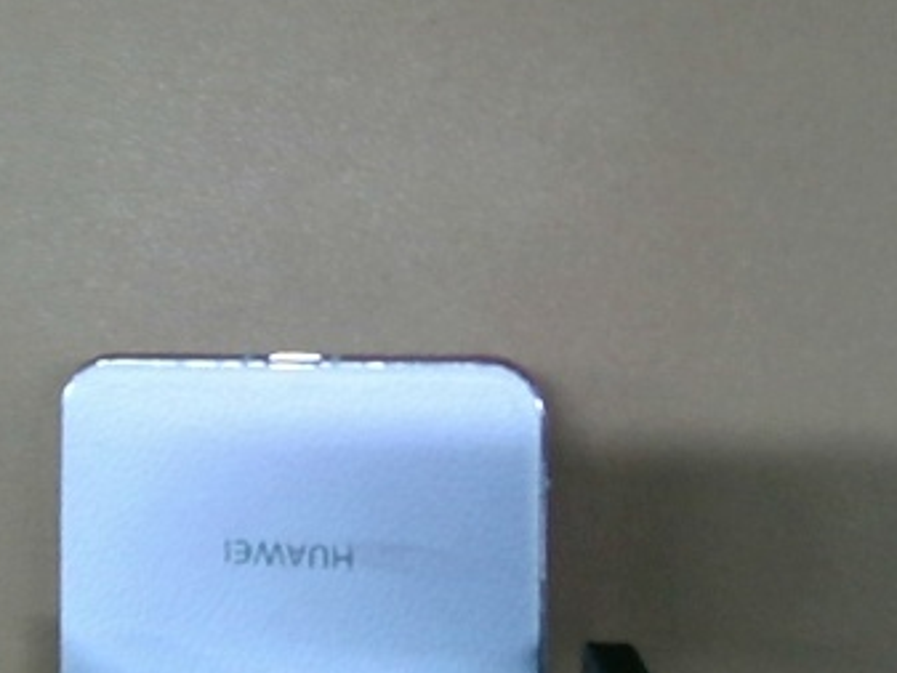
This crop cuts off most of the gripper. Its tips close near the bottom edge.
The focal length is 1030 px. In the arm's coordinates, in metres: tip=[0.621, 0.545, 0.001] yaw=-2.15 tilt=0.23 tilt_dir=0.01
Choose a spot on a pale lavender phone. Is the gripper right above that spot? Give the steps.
Pale lavender phone: pixel (299, 637)
Going straight down, the gripper lands at: (290, 668)
Error right in the image ≈ 0.004 m
Error up in the image ≈ 0.009 m
Image right, in the arm's axes = (cos(yaw), sin(yaw)) = (cos(-2.15), sin(-2.15)) = (-0.547, -0.837)
Image up, in the arm's axes = (-sin(yaw), cos(yaw)) = (0.837, -0.547)
Move = error right × image right + error up × image up = 0.004 × (-0.547, -0.837) + 0.009 × (0.837, -0.547) = (0.005, -0.008) m
Goal = tip + move = (0.621, 0.545) + (0.005, -0.008) = (0.626, 0.537) m
Length of the move = √(0.005² + (-0.008)²) = 0.009 m
Lined up (within 0.02 m)? 0.009 < 0.02, so yes
